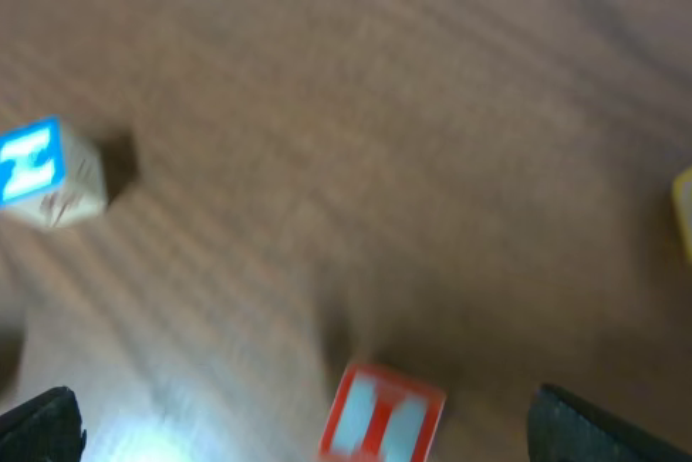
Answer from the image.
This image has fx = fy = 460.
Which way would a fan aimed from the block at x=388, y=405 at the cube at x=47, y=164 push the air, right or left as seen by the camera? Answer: left
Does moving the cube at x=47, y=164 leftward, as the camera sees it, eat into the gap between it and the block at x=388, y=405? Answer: no
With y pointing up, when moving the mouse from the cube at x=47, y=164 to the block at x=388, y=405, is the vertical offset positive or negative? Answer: negative
